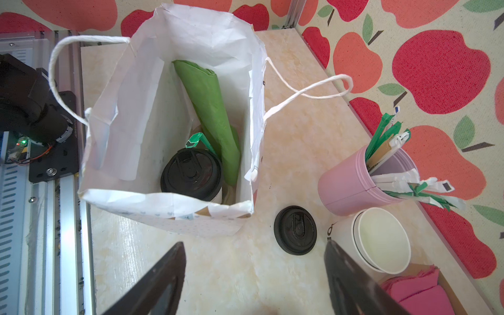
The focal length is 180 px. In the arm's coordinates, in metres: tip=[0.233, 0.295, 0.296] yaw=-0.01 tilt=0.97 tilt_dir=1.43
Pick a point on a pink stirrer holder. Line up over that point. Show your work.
Pink stirrer holder: at (346, 185)
Going straight down, the gripper lands at: (225, 249)
Gap right in the picture ≈ 0.215 m
Gap up in the picture ≈ 0.100 m
Picture right, in the arm's axes = (cos(yaw), sin(yaw)) = (cos(-0.01), sin(-0.01)) = (1.000, -0.010)
Picture up, in the arm's axes = (-sin(yaw), cos(yaw)) = (0.010, 1.000)
Move = gap right × picture right + gap up × picture up = 0.215 × (1.000, -0.010) + 0.100 × (0.010, 1.000) = (0.216, 0.098) m
Target = tip + move = (0.233, 0.295) + (0.216, 0.098) = (0.449, 0.393) m
Length of the move = √(0.216² + 0.098²) = 0.237 m
Lined up before the move (within 0.02 m)? 0.237 ≥ 0.02, so no
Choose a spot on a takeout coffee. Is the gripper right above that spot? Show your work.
Takeout coffee: at (191, 177)
Going straight down, the gripper lands at: (225, 249)
Gap right in the picture ≈ -0.060 m
Gap up in the picture ≈ 0.083 m
Picture right, in the arm's axes = (cos(yaw), sin(yaw)) = (cos(-0.01), sin(-0.01)) = (1.000, -0.010)
Picture up, in the arm's axes = (-sin(yaw), cos(yaw)) = (0.010, 1.000)
Move = gap right × picture right + gap up × picture up = -0.060 × (1.000, -0.010) + 0.083 × (0.010, 1.000) = (-0.059, 0.084) m
Target = tip + move = (0.233, 0.295) + (-0.059, 0.084) = (0.174, 0.379) m
Length of the move = √((-0.059)² + 0.084²) = 0.103 m
Lined up (within 0.02 m)? 0.103 ≥ 0.02, so no
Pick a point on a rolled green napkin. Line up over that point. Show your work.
Rolled green napkin: at (210, 95)
Going straight down, the gripper lands at: (225, 249)
Gap right in the picture ≈ -0.042 m
Gap up in the picture ≈ 0.168 m
Picture right, in the arm's axes = (cos(yaw), sin(yaw)) = (cos(-0.01), sin(-0.01)) = (1.000, -0.010)
Picture up, in the arm's axes = (-sin(yaw), cos(yaw)) = (0.010, 1.000)
Move = gap right × picture right + gap up × picture up = -0.042 × (1.000, -0.010) + 0.168 × (0.010, 1.000) = (-0.040, 0.168) m
Target = tip + move = (0.233, 0.295) + (-0.040, 0.168) = (0.193, 0.463) m
Length of the move = √((-0.040)² + 0.168²) = 0.173 m
Lined up before the move (within 0.02 m)? 0.173 ≥ 0.02, so no
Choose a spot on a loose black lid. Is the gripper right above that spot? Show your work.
Loose black lid: at (295, 230)
Going straight down, the gripper lands at: (225, 249)
Gap right in the picture ≈ 0.137 m
Gap up in the picture ≈ 0.031 m
Picture right, in the arm's axes = (cos(yaw), sin(yaw)) = (cos(-0.01), sin(-0.01)) = (1.000, -0.010)
Picture up, in the arm's axes = (-sin(yaw), cos(yaw)) = (0.010, 1.000)
Move = gap right × picture right + gap up × picture up = 0.137 × (1.000, -0.010) + 0.031 × (0.010, 1.000) = (0.137, 0.030) m
Target = tip + move = (0.233, 0.295) + (0.137, 0.030) = (0.370, 0.325) m
Length of the move = √(0.137² + 0.030²) = 0.140 m
Lined up (within 0.02 m)? 0.140 ≥ 0.02, so no
